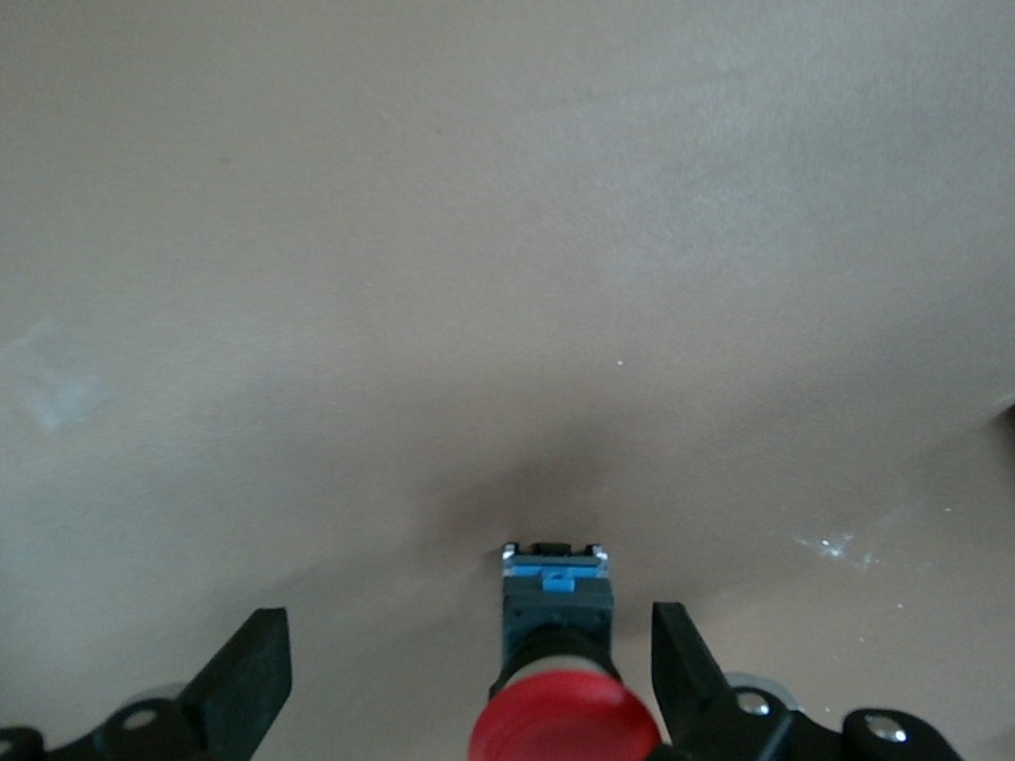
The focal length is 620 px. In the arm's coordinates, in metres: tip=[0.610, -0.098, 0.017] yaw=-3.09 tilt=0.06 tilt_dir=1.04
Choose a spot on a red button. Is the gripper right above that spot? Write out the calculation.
Red button: at (559, 714)
Where the gripper would land: (482, 572)
Error right in the picture ≈ 0.020 m
Error up in the picture ≈ 0.005 m, ignoring height (the point only appears below the landing spot because of the viewpoint)
Picture right, in the arm's axes = (cos(yaw), sin(yaw)) = (cos(-3.09), sin(-3.09)) = (-0.999, -0.052)
Picture up, in the arm's axes = (-sin(yaw), cos(yaw)) = (0.052, -0.999)
Move = error right × picture right + error up × picture up = 0.020 × (-0.999, -0.052) + 0.005 × (0.052, -0.999) = (-0.020, -0.006) m
Goal = tip + move = (0.610, -0.098) + (-0.020, -0.006) = (0.590, -0.104) m
Length of the move = √((-0.020)² + (-0.006)²) = 0.021 m
Lined up (within 0.02 m)? 0.021 ≥ 0.02, so no
